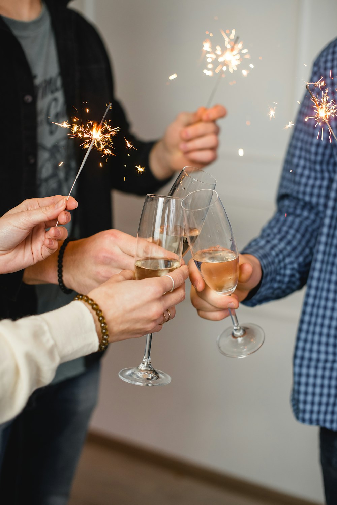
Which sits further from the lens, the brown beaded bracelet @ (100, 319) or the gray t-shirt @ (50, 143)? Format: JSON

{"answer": "gray t-shirt"}

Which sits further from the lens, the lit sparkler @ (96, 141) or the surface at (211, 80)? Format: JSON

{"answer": "surface at (211, 80)"}

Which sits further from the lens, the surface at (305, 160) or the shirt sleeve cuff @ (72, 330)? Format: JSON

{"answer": "surface at (305, 160)"}

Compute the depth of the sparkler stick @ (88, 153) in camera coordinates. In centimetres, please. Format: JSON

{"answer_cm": 80.7}

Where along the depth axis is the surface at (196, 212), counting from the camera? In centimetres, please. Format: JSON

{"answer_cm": 88.2}

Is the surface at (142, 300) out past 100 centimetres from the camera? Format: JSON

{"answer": false}

